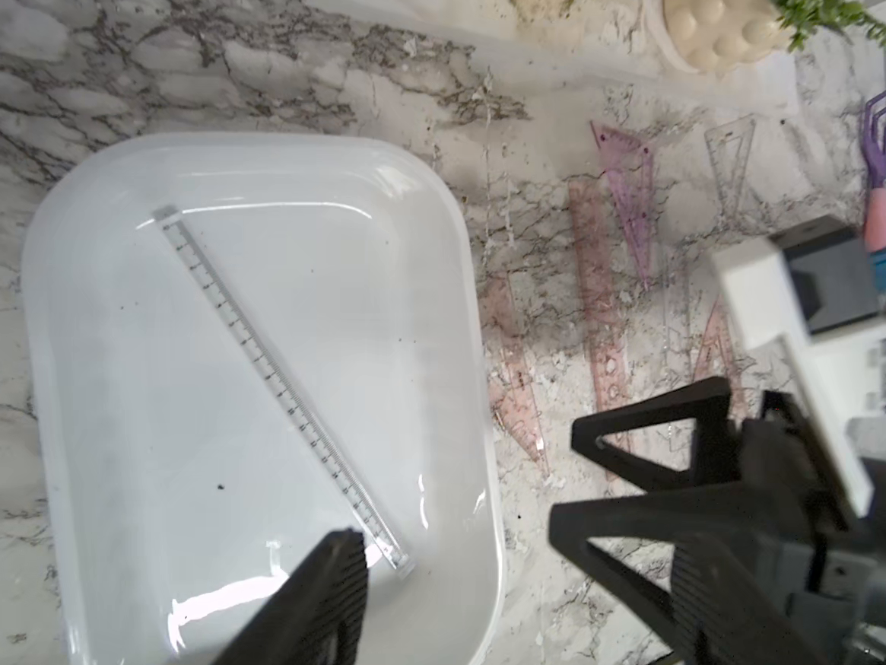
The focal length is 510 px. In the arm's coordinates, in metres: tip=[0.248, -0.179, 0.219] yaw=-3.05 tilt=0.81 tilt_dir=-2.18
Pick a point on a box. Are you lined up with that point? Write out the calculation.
Box: pixel (160, 450)
Spot straight below the gripper: (293, 412)
Gap right in the picture ≈ -0.056 m
Gap up in the picture ≈ -0.011 m
Picture right, in the arm's axes = (cos(yaw), sin(yaw)) = (cos(-3.05), sin(-3.05)) = (-0.996, -0.091)
Picture up, in the arm's axes = (-sin(yaw), cos(yaw)) = (0.091, -0.996)
Move = gap right × picture right + gap up × picture up = -0.056 × (-0.996, -0.091) + (-0.011) × (0.091, -0.996) = (0.055, 0.016) m
Goal = tip + move = (0.248, -0.179) + (0.055, 0.016) = (0.303, -0.163) m
Length of the move = √(0.055² + 0.016²) = 0.057 m
Lined up (within 0.02 m)? 0.057 ≥ 0.02, so no
